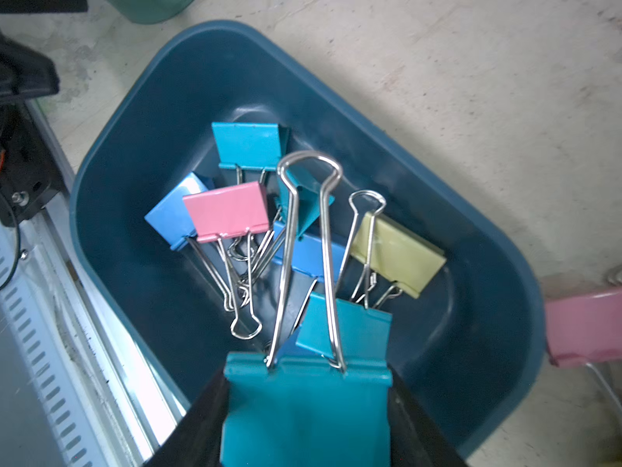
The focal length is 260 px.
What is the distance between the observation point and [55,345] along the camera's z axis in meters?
0.234

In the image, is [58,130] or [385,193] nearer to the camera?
[385,193]

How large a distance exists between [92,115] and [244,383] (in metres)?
0.292

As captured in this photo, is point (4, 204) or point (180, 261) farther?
point (4, 204)

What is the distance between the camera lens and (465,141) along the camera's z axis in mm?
178

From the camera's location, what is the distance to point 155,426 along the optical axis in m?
0.211

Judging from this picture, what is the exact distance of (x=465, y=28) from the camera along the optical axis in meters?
0.182

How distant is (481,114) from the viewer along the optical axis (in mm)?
176

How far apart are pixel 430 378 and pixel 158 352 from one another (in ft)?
0.535

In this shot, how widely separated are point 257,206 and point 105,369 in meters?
0.195

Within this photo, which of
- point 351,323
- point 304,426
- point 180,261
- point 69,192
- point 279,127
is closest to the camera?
point 304,426

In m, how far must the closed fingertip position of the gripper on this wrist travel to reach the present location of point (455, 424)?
0.085

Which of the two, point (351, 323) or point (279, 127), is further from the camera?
point (279, 127)

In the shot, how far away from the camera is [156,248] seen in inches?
7.98

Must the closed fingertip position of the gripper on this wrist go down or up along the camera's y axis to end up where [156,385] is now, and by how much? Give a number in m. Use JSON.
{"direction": "down", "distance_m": 0.066}

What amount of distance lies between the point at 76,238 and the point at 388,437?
19.3 centimetres

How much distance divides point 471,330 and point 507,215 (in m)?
0.073

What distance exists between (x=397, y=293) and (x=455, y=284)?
36 millimetres

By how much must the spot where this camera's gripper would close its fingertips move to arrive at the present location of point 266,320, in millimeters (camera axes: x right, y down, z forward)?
(-32, 10, 101)

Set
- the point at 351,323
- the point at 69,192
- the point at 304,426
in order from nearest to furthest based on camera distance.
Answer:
the point at 304,426
the point at 351,323
the point at 69,192

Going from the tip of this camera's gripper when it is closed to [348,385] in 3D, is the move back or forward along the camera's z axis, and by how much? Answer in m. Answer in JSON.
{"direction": "back", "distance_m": 0.017}

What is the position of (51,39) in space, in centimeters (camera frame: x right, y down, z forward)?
(-26.6, -18.5, 26.2)

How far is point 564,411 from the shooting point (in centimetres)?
15.8

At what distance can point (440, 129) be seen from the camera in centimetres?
18.1

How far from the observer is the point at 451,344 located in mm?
165

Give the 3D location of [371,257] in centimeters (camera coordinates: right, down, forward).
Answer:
(3.8, 1.4, 16.7)

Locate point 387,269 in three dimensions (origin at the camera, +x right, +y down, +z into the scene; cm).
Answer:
(4.8, 2.1, 16.7)
